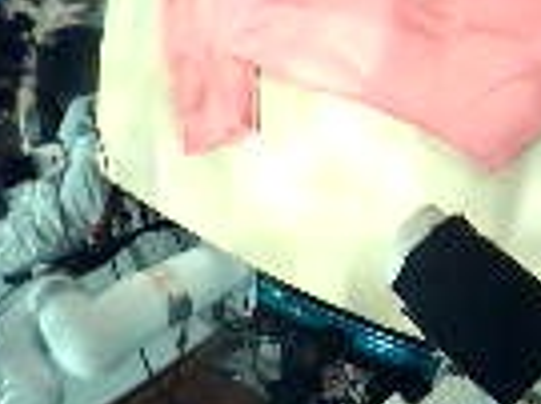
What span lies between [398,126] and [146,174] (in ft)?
1.606

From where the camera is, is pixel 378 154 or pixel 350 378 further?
pixel 350 378

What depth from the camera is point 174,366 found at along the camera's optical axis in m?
1.366

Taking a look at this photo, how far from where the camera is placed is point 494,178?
225 millimetres

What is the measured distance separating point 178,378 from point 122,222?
0.879 meters

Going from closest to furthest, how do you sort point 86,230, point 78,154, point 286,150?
point 286,150 → point 78,154 → point 86,230

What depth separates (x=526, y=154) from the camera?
200 millimetres

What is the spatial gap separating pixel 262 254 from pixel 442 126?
30.3cm

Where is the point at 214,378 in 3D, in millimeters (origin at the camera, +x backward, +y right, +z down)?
(-1209, -259, 730)

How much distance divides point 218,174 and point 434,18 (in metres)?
0.351

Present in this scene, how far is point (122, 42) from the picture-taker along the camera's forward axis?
56.6 cm

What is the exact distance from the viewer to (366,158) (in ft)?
0.991

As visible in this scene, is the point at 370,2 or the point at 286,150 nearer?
the point at 370,2

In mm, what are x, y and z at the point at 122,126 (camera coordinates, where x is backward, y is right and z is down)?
(-622, -322, -149)

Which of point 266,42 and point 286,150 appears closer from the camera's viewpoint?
point 266,42

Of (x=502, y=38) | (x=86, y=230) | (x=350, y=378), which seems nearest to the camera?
(x=502, y=38)

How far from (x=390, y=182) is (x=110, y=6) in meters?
0.723

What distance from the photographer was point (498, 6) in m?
0.172

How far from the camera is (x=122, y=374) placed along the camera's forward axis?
4.878 ft

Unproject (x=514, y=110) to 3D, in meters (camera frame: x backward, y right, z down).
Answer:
(-0.190, 0.202, -0.072)

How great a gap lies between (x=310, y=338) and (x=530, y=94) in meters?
0.480

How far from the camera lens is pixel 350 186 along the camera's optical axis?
323 millimetres

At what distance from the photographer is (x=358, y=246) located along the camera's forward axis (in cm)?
33.8
